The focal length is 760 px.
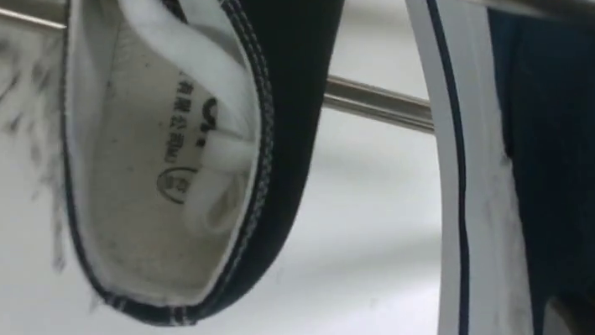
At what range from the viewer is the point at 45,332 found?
32.8 centimetres

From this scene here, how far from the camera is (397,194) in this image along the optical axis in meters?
0.34

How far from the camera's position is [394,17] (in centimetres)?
34.9

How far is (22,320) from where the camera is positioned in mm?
328

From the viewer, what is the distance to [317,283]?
1.111 ft

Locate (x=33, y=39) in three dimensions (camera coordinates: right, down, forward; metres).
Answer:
(-0.115, -0.056, 0.335)

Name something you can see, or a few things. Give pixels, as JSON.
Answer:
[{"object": "navy shoe", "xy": [593, 191]}]

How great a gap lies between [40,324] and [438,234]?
0.585 feet

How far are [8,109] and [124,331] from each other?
10.8cm

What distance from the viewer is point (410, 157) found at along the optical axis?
346 mm

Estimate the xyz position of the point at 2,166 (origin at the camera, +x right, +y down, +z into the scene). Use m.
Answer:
(-0.127, 0.000, 0.331)

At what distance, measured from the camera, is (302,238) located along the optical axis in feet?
1.11

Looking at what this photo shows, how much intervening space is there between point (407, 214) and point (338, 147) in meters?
0.04

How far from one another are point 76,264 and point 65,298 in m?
0.01

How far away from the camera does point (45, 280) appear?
329mm
